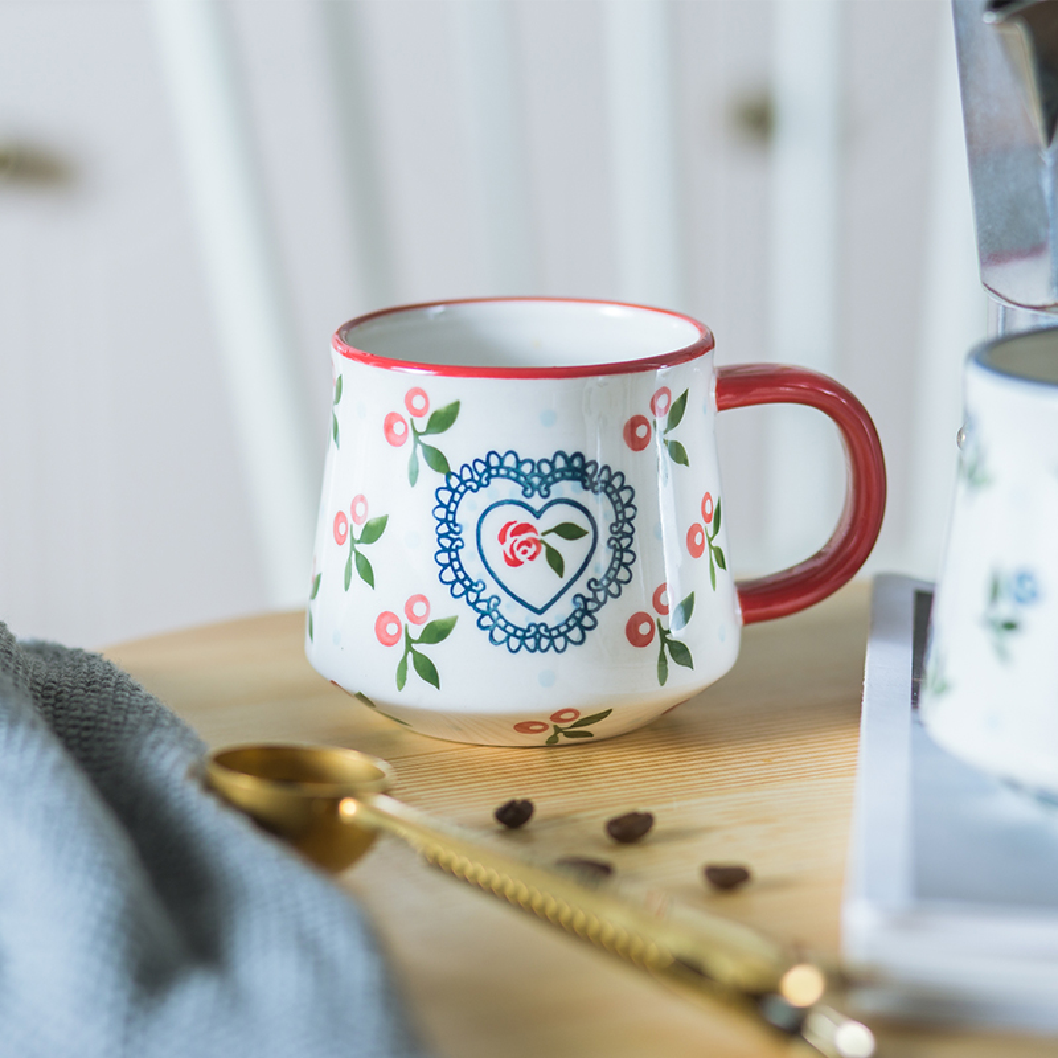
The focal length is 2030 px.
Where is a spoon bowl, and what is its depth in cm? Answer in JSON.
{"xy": [303, 795], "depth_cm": 39.7}
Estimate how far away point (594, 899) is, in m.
0.357
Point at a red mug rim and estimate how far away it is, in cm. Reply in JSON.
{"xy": [525, 372], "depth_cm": 42.6}
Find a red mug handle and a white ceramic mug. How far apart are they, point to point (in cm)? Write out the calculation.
Red mug handle: pixel (857, 491), depth ~ 48.1 cm
White ceramic mug: pixel (548, 517), depth ~ 43.0 cm
Offset in the image plane ~ 7.4 cm
Depth offset = 48.1 - 43.0 = 5.1 cm
Distance = sqrt(offset in the image plane**2 + depth offset**2) = sqrt(7.4**2 + 5.1**2) = 9.0 cm
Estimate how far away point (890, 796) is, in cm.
39.1
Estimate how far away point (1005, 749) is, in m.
0.371
